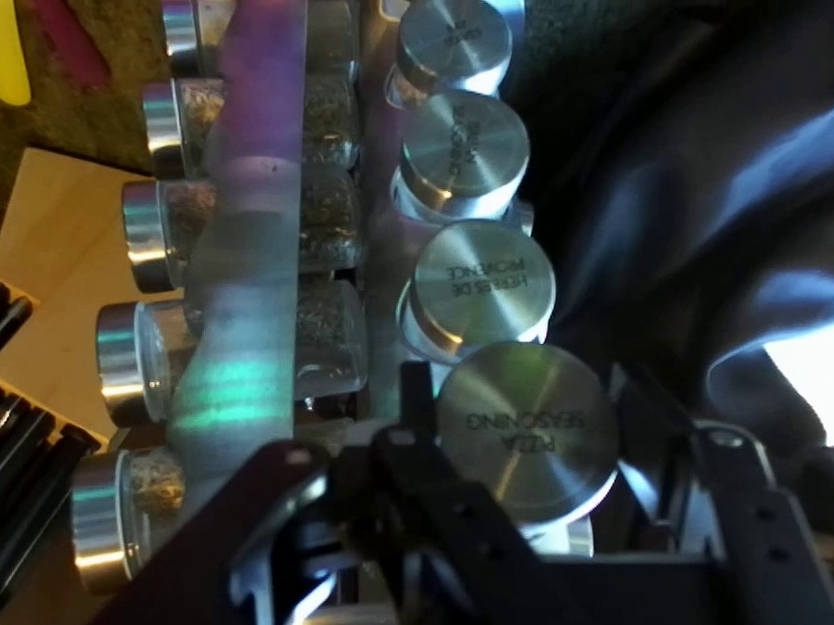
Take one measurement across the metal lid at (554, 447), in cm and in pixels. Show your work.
True span ≈ 4.3 cm
Opposite edges: (462, 362), (605, 494)
Span in pixels = √((605 - 462)² + (494 - 362)²) = 195 px
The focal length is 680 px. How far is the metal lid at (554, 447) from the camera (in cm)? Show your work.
Distance from the camera = focal length × true span / span in pixels = 680 × 4.3 / 195 = 15.0 cm
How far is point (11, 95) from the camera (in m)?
0.47
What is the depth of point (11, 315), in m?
0.46
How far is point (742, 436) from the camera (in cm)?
12.7
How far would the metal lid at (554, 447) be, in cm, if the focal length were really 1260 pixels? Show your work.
Distance from the camera = focal length × true span / span in pixels = 1260 × 4.3 / 195 = 27.8 cm
